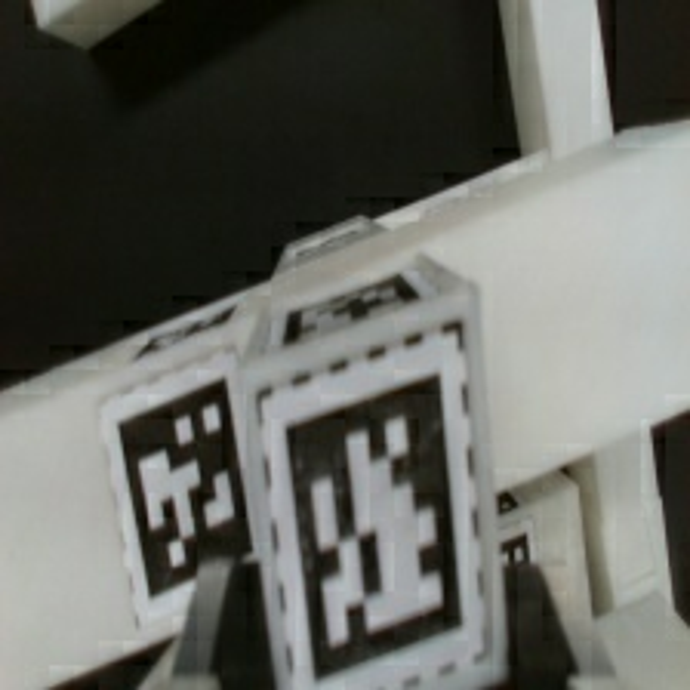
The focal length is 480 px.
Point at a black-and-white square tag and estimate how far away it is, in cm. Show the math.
Location: (170, 442)
Endpoints: (119, 500), (241, 478)
Size in the image = sqrt((241 - 119)^2 + (500 - 478)^2) = 124 px
Physical size: about 2.6 cm
Distance from the camera = focal length * physical size / size in the image = 480 * 2.6 / 124 = 10.1 cm
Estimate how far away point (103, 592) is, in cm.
10.7
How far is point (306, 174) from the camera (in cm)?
18.7
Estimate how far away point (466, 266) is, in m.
0.102
